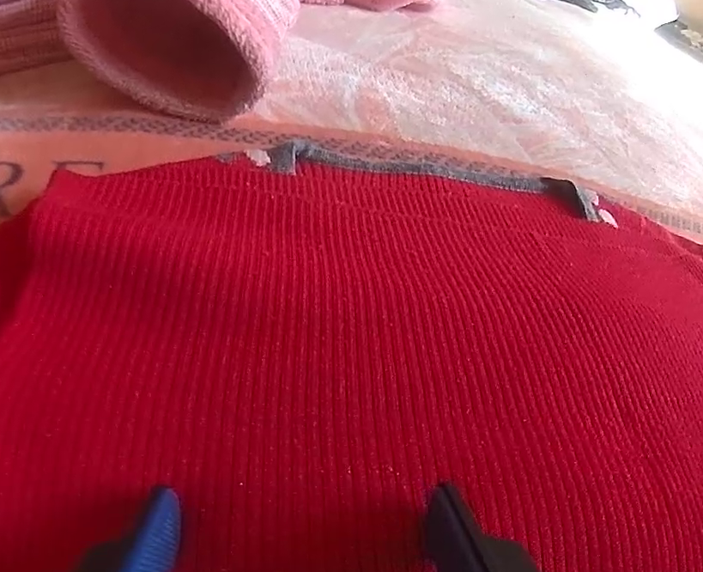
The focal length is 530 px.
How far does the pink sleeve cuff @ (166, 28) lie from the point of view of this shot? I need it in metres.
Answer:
about 0.245 m
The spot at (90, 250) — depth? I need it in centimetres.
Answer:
about 15.3 cm
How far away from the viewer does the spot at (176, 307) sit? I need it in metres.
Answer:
about 0.150 m
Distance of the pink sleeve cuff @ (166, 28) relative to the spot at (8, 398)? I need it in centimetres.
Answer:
about 21.1 cm
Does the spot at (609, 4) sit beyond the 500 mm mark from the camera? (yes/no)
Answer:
yes
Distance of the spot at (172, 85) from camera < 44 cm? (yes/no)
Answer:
yes
